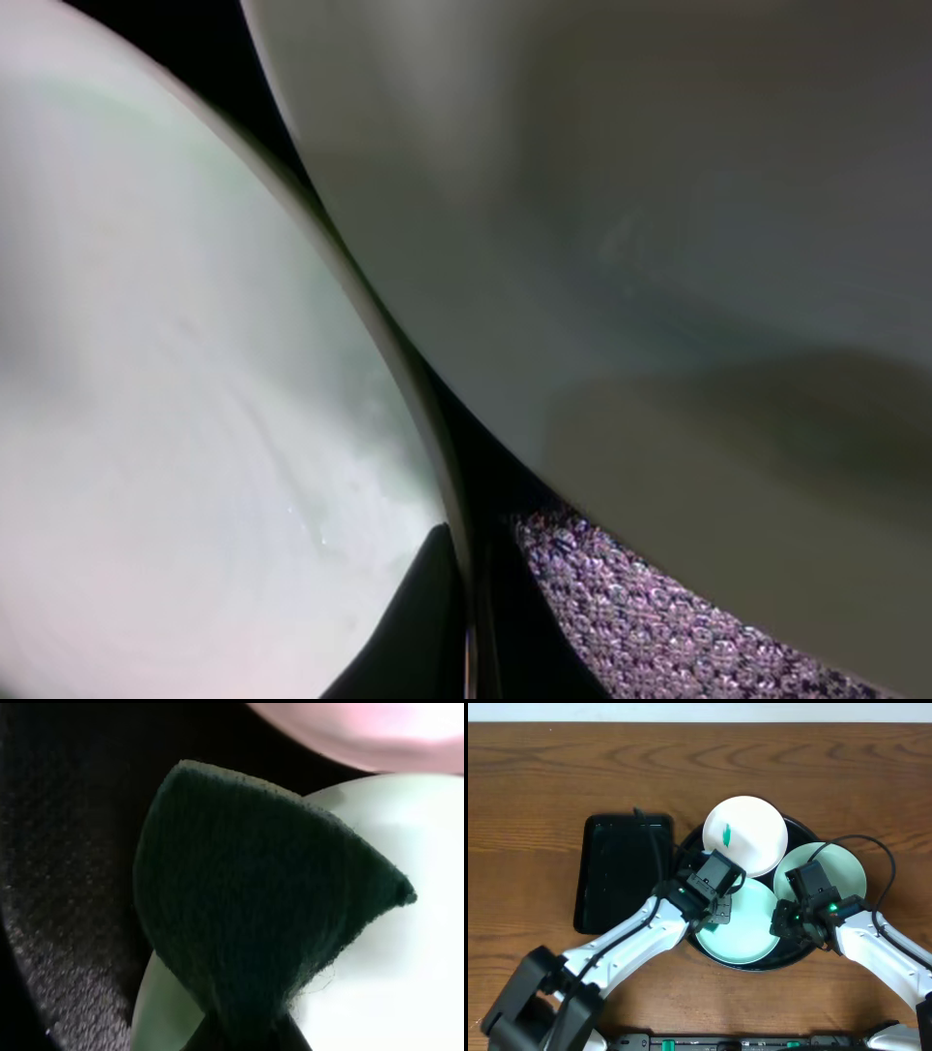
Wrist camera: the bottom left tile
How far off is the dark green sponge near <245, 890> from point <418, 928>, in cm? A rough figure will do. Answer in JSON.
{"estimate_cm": 9}
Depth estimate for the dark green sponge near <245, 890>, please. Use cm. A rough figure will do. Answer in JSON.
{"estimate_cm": 8}
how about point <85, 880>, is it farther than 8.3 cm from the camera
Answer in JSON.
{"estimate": true}
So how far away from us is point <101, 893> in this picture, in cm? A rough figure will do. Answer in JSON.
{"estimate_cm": 13}
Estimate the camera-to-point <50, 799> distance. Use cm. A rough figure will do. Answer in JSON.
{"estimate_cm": 13}
